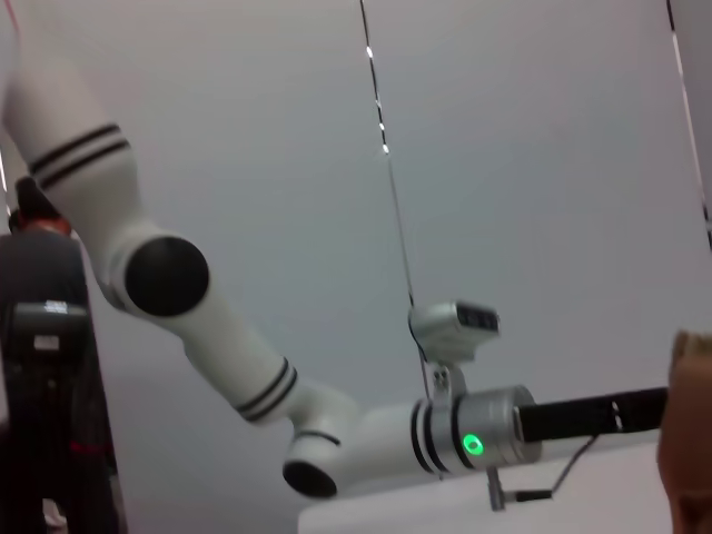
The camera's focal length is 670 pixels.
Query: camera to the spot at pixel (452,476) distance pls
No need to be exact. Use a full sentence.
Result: Looking through the camera, the spot at pixel (452,476) is about 867 mm away.
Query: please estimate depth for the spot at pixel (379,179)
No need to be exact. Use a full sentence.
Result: Seen from the camera, the spot at pixel (379,179) lies at a depth of 891 mm.
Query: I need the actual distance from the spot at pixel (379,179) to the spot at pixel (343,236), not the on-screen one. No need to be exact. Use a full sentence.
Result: Measured point to point, the spot at pixel (379,179) and the spot at pixel (343,236) are 90 mm apart.
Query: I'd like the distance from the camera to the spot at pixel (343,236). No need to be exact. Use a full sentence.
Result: The camera is separated from the spot at pixel (343,236) by 887 mm.
